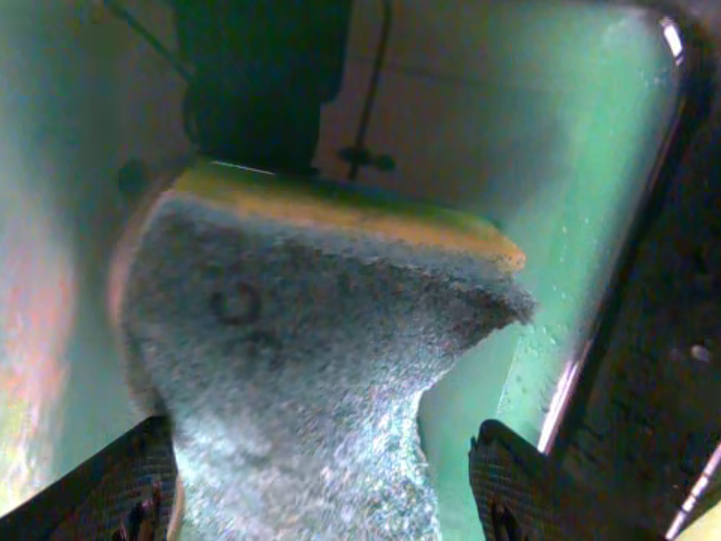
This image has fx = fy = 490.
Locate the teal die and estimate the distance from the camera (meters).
I can't answer that: there isn't a teal die in the photo.
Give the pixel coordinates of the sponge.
307,331
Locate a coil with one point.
No coil in view, so I can't say.
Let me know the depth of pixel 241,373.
That's 0.080 m.
